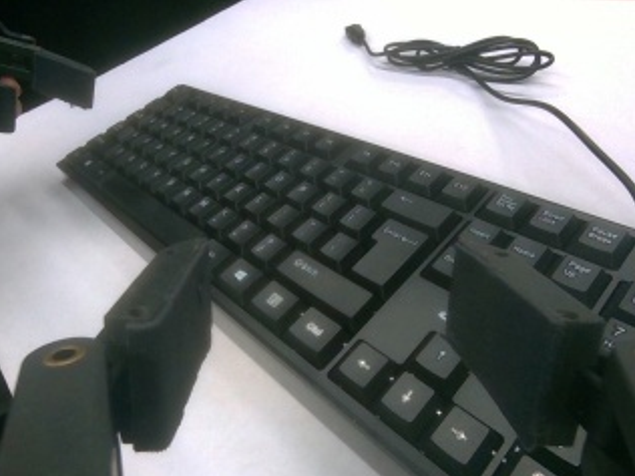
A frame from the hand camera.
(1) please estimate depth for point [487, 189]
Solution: around 20.8 cm
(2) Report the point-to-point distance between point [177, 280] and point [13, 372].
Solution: around 19.2 cm
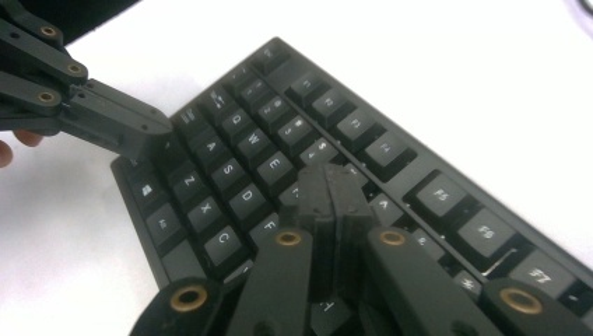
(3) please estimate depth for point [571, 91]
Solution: around 14.5 cm
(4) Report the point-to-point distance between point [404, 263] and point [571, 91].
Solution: around 15.0 cm
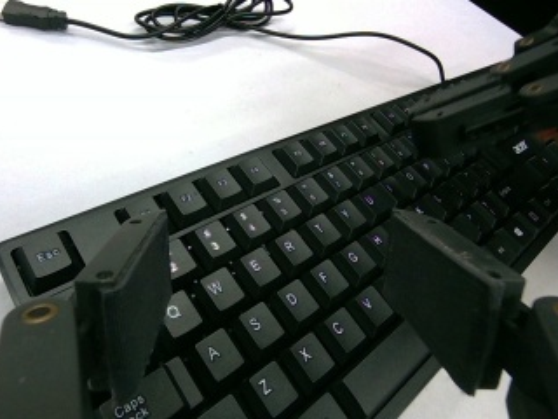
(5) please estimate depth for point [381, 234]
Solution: around 18.5 cm
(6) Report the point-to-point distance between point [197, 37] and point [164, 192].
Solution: around 16.2 cm
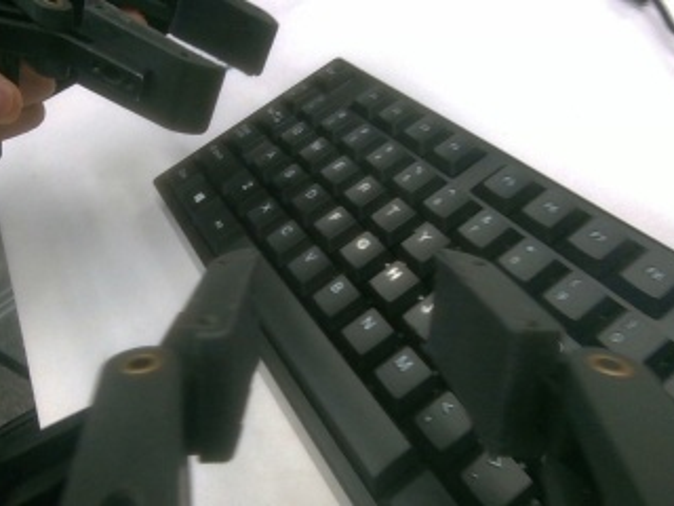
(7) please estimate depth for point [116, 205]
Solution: around 25.7 cm
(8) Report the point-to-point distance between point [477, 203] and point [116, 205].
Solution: around 19.7 cm
